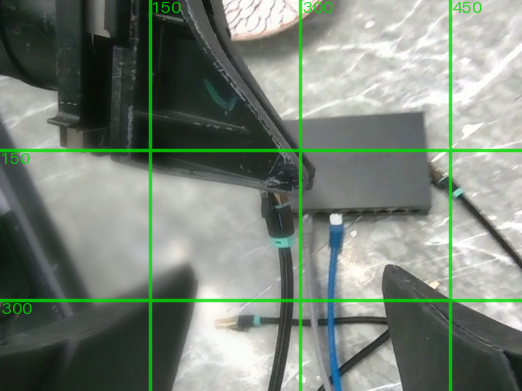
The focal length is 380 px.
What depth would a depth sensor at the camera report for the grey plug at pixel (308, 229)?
Its depth is about 360 mm.

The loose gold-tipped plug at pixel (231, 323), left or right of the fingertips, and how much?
Close to 61 mm left.

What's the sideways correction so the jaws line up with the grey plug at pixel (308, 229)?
Probably 11 mm right.

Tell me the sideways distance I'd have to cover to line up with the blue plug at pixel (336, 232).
37 mm right or so.

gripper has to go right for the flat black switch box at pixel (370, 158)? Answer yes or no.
yes

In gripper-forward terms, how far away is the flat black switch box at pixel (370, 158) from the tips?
Close to 201 mm.

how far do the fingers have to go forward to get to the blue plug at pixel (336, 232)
Estimated 142 mm.

